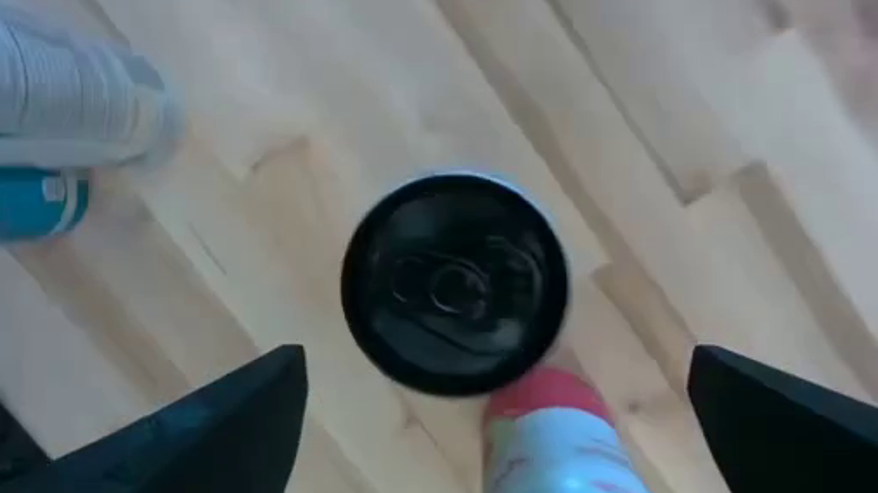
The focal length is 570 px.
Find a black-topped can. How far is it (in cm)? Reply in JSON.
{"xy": [454, 284], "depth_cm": 13.5}
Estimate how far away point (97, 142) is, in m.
0.23
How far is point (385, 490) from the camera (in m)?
0.32
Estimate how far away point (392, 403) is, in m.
0.31
